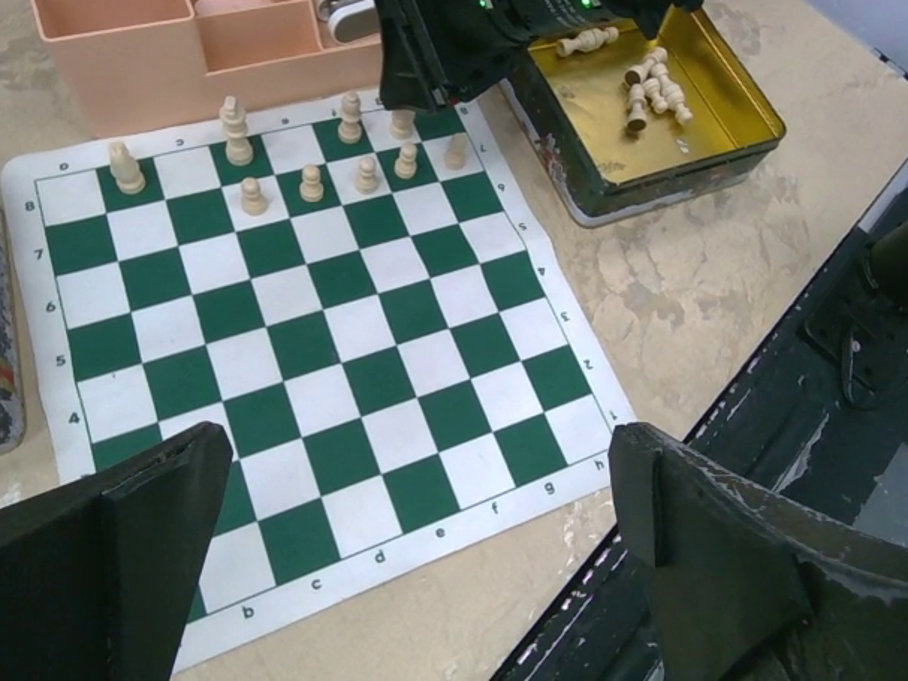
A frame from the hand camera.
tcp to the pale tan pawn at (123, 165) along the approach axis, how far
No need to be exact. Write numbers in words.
Ten inches.
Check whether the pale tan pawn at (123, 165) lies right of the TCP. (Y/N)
N.
